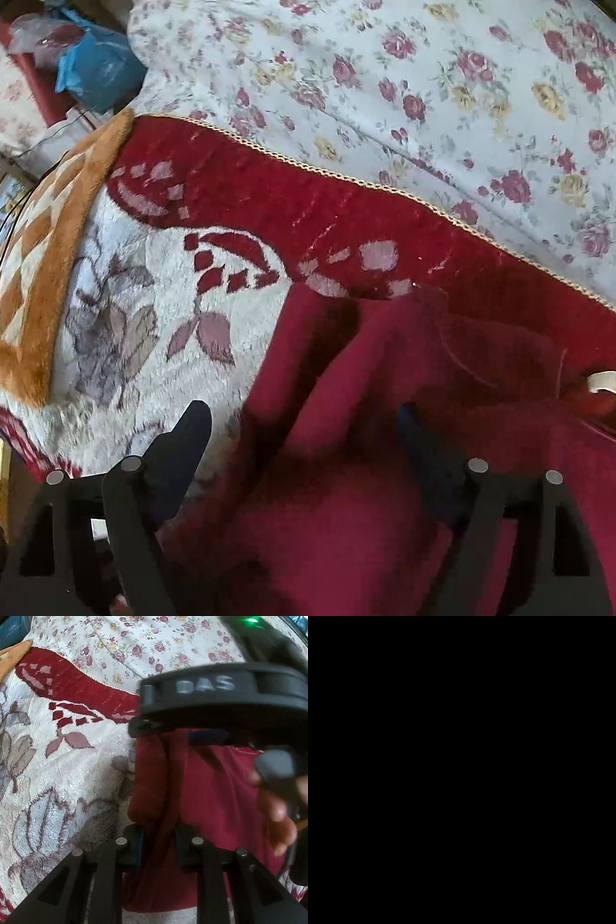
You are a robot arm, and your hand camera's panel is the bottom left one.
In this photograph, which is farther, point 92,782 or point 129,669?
point 129,669

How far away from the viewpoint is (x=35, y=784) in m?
0.131

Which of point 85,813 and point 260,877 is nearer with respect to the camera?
point 260,877

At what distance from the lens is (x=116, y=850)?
0.226 ft

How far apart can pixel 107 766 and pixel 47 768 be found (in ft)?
0.268

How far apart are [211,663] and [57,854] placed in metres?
0.444

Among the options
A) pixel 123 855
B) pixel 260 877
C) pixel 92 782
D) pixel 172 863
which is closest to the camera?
pixel 260 877

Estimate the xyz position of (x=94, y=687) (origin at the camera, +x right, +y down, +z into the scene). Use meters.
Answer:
(-0.135, -0.188, 0.272)

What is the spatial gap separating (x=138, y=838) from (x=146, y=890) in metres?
0.055

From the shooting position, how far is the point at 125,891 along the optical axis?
0.297ft

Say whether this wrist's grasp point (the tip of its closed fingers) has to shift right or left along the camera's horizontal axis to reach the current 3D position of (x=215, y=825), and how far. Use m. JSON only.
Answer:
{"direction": "right", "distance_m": 0.057}

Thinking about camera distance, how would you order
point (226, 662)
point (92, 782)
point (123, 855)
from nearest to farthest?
point (123, 855) < point (92, 782) < point (226, 662)

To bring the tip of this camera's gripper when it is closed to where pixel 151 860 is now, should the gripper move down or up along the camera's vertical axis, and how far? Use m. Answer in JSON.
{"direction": "down", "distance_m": 0.031}

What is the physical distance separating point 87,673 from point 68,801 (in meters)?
0.315

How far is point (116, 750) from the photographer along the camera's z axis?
0.578ft

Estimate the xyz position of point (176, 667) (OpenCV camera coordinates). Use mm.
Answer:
(50, -238, 276)

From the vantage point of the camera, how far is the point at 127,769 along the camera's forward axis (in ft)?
0.558

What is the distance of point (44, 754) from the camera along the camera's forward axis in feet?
0.530

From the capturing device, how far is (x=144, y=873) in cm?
9.5

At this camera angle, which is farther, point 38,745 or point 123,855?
point 38,745

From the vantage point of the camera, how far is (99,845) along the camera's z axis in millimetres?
106

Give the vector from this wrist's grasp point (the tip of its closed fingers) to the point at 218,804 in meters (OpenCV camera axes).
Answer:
(0.065, -0.003, 0.013)

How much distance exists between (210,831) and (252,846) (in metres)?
0.073

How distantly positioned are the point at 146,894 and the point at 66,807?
111 mm

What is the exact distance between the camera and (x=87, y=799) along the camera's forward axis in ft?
0.431

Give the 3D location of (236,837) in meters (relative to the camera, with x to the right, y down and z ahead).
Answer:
(0.093, 0.076, 0.133)

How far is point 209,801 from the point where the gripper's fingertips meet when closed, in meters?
0.053
